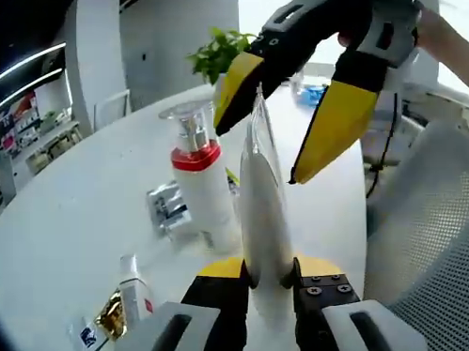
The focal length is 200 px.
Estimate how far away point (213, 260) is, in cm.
21.0
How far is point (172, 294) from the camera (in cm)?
17.0
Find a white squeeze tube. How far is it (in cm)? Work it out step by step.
Pixel: (265, 230)
Opposite edges: (240, 208), (284, 202)
Size in the image = √((284 - 240)² + (208 - 202)²) = 44 px
Real size ≈ 1.7 cm
Depth = focal length · real size / size in the image = 200 · 1.7 / 44 = 7.7 cm
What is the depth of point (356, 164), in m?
0.36
